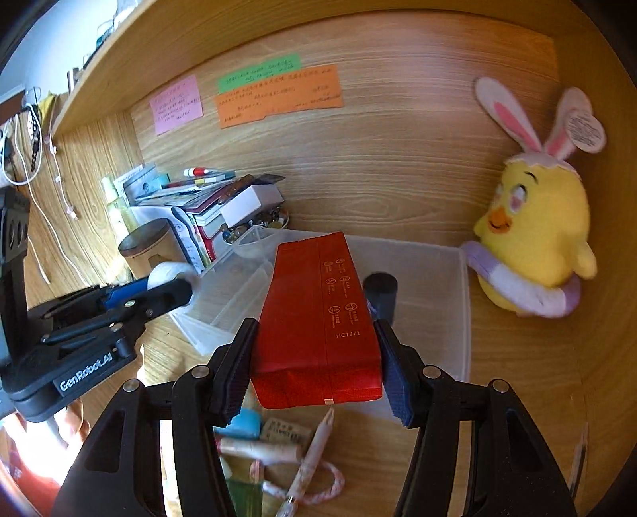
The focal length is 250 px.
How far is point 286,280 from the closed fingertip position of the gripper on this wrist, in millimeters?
35

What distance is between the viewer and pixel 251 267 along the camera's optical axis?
0.32 meters

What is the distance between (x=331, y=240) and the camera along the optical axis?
0.602ft

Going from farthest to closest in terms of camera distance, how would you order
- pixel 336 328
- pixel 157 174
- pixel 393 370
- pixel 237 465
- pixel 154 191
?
pixel 157 174
pixel 154 191
pixel 237 465
pixel 336 328
pixel 393 370

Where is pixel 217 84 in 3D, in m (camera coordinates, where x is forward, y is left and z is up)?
(0.297, 0.155, 0.292)

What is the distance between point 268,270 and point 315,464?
25.9cm

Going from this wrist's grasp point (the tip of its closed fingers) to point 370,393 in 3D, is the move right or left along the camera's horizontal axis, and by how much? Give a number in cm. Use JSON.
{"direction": "right", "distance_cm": 2.2}

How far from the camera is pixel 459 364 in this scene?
134 mm

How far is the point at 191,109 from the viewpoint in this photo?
33.8cm

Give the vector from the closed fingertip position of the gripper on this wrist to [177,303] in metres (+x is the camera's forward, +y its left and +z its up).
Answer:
(0.018, 0.093, 0.010)

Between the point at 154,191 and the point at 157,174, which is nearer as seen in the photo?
the point at 154,191

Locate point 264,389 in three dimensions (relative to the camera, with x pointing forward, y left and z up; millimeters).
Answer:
(91, 20, -52)

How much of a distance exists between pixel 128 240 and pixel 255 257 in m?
0.20

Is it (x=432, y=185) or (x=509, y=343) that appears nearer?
(x=509, y=343)

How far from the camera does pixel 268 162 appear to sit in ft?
1.21

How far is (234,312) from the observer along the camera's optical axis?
0.955 feet

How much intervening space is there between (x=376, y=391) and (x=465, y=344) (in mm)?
93

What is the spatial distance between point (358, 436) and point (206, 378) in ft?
0.52

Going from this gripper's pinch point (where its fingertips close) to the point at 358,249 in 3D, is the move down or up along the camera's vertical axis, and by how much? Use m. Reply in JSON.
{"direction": "up", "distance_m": 0.054}

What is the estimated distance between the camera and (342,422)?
0.580 ft

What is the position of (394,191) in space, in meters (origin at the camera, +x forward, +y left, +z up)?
(0.329, -0.115, 0.105)

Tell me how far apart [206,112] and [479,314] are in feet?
1.66

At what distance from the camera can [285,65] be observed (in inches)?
10.14

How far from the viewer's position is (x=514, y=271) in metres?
0.17

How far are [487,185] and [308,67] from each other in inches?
11.54

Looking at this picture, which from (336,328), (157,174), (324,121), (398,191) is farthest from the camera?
(157,174)

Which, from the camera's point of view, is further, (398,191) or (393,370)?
(398,191)
